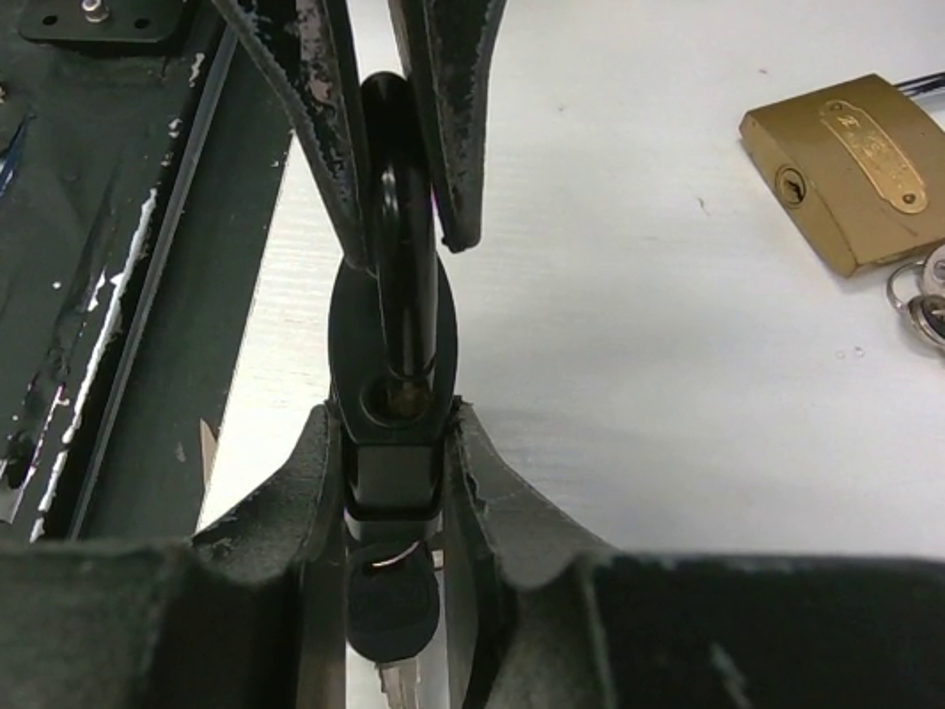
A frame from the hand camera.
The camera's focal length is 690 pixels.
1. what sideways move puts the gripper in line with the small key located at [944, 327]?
16.1 cm to the right.
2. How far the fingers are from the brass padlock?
17.5 cm.
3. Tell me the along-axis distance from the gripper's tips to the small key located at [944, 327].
4.9 cm.
